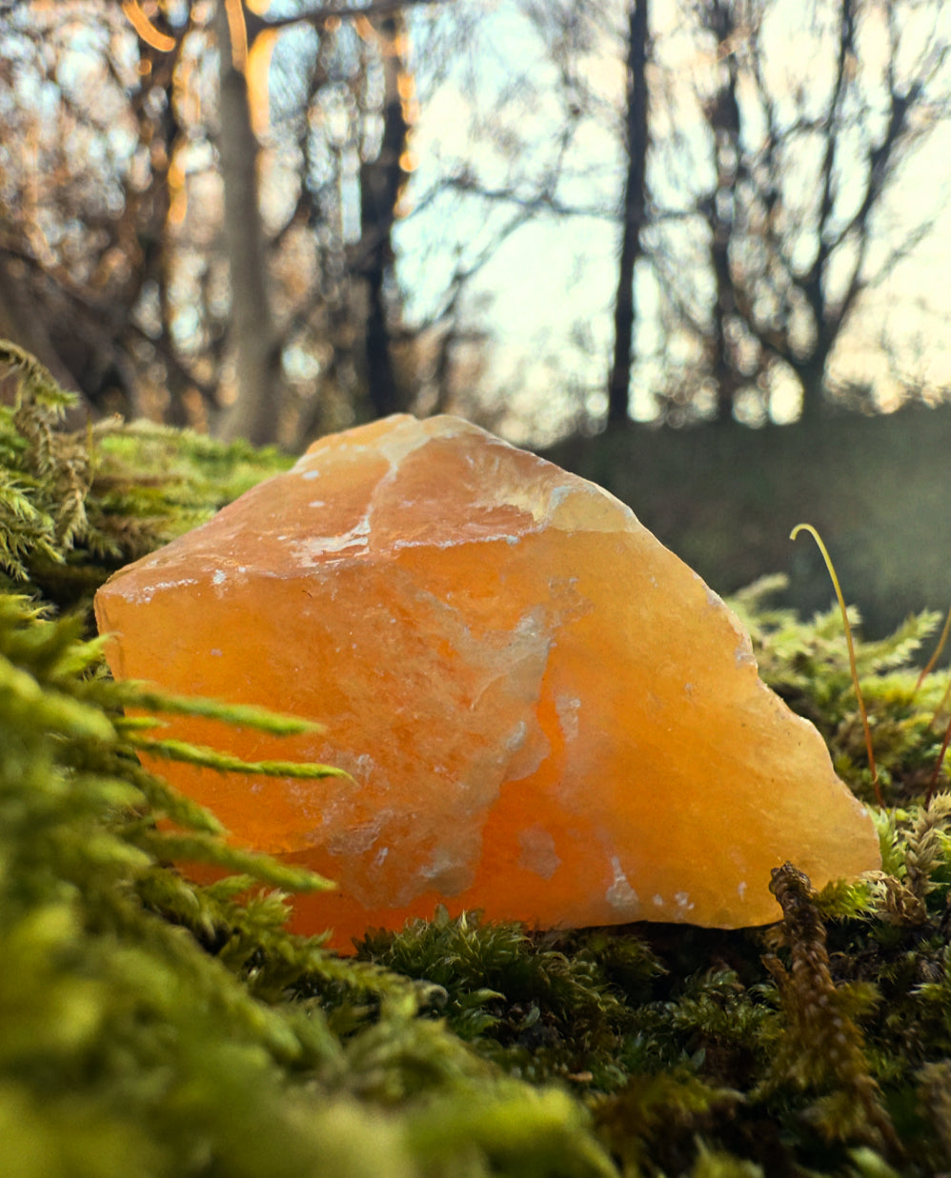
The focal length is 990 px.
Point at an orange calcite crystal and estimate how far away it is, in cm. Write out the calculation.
Position in the image: (479, 692)
Endpoints: (150, 557), (875, 858)
Size in the image = √((875 - 150)² + (858 - 557)²) = 785 px
Physical size ≈ 6.0 cm
Depth = focal length × physical size / size in the image = 990 × 6.0 / 785 = 7.6 cm
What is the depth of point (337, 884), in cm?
7.5
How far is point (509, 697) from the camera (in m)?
0.07
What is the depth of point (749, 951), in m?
0.08
